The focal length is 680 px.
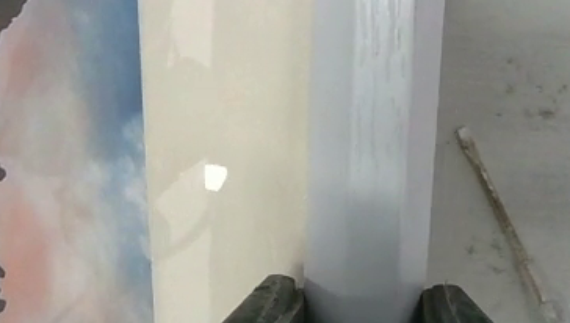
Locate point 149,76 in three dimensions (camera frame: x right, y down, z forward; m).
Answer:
(-0.041, -0.026, 0.218)

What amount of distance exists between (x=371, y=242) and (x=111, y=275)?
0.132 metres

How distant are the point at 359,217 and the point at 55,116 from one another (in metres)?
0.141

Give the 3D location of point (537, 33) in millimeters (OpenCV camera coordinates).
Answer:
(80, -41, 210)

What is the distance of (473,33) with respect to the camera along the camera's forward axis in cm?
21.5

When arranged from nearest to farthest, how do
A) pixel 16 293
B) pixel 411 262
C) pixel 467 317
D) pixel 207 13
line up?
pixel 467 317 → pixel 411 262 → pixel 207 13 → pixel 16 293

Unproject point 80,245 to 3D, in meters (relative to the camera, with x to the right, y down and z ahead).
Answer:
(-0.067, 0.028, 0.236)

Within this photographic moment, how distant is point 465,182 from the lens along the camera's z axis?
0.224 m

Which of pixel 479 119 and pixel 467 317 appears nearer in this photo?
pixel 467 317

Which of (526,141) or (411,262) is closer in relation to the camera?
(411,262)

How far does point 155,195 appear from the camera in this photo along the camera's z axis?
0.727ft

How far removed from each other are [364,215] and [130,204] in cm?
11.8

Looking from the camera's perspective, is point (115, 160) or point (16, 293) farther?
point (16, 293)

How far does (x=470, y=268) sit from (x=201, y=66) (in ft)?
0.366

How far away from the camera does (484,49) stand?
0.215m

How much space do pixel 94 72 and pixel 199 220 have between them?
0.188 ft

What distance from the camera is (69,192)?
0.236 metres

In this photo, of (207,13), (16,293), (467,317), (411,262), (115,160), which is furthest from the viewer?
(16,293)

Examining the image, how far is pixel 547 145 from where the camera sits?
21.6cm

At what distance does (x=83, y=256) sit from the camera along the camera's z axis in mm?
236

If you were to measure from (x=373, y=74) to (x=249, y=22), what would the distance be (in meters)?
0.081

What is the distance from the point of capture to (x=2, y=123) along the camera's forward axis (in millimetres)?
243

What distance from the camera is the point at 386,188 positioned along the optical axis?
127mm
